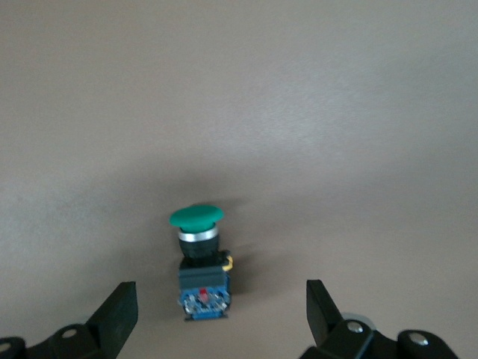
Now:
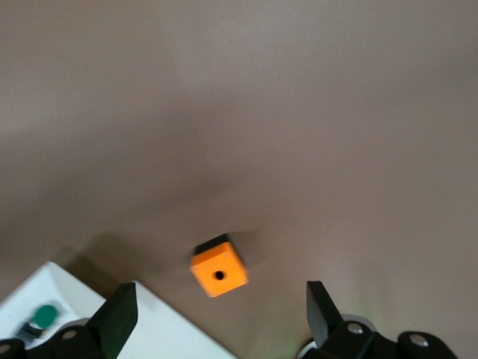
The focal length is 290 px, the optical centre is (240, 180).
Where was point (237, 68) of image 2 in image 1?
[340, 244]
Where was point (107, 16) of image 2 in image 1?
[99, 156]
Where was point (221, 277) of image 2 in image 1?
out of view
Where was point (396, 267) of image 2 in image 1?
out of view
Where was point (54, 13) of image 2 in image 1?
[4, 152]
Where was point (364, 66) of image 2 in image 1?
out of view
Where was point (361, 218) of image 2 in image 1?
out of view
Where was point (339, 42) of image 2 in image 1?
out of view
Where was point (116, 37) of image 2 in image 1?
[112, 191]
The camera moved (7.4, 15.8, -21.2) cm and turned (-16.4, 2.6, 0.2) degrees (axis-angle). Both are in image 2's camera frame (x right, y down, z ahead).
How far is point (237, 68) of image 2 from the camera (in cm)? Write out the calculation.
Same point in image 1: (340, 244)
Lens distortion: small
Without the rotation = (340, 244) rotated by (16.4, -2.6, -0.2) degrees = (324, 159)
Parallax in y = 159 - 68 = 91 px
Pixels from centre = 159 - 180 = -21 px
Depth = (focal length * move down - pixels from centre * move ahead) / parallax = (290 * 15.8 - (-21) * (-21.2)) / 91 = (4582 - 445.2) / 91 = 4136.8 / 91 = 45.5 cm
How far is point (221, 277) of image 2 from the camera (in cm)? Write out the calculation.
Same point in image 1: out of view, so can't triangulate
Depth ~ 52.5 cm
